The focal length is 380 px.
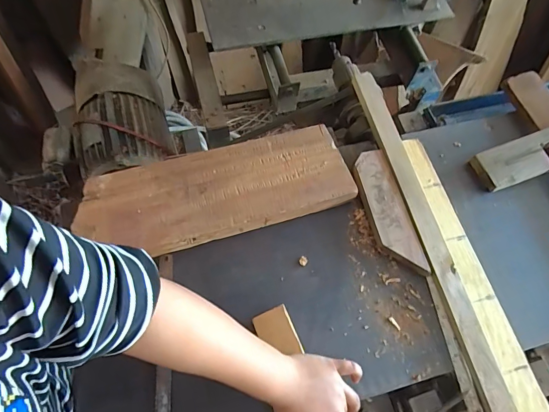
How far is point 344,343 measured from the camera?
55.2cm

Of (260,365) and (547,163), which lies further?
(547,163)

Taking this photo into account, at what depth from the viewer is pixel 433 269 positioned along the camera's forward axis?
57.7 cm

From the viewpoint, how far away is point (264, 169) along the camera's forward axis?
2.024 ft

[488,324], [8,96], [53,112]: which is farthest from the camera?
[53,112]

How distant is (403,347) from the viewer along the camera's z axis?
1.814 ft

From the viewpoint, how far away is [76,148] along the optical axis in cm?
90.2

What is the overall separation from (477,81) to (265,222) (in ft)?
4.061

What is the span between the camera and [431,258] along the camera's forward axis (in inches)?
23.00

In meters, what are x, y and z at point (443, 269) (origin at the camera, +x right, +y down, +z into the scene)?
(0.257, 0.097, 0.575)

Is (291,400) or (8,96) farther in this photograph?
(8,96)

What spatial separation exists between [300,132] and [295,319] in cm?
30.4

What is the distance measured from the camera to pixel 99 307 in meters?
0.270

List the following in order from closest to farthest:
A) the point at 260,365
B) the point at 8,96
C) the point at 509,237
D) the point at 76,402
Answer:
the point at 260,365 → the point at 76,402 → the point at 509,237 → the point at 8,96

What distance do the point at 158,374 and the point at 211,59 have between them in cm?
81.1

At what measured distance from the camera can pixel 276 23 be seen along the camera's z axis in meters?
0.918

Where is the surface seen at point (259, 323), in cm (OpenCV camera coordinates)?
(-2.1, 16.6, 53.8)

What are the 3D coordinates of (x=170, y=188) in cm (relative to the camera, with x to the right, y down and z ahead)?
(-16.1, -2.7, 59.1)

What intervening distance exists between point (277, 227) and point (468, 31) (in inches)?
45.34

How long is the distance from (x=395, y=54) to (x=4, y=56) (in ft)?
4.146

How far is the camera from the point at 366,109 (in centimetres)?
73.0

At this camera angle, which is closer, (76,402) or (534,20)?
(76,402)

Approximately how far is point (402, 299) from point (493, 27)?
45.79 inches
